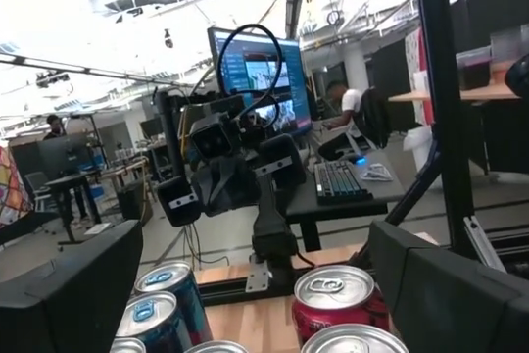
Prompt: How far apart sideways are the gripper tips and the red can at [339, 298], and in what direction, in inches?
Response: 2.5in to the right

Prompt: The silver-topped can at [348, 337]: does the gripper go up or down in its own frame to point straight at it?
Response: Down

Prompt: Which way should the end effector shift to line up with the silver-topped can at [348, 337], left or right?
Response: Right

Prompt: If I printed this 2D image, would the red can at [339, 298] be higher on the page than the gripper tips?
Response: No

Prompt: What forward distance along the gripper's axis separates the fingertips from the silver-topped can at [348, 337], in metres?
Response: Approx. 0.033m

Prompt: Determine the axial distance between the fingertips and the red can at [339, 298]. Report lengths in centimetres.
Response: Approx. 6.7cm

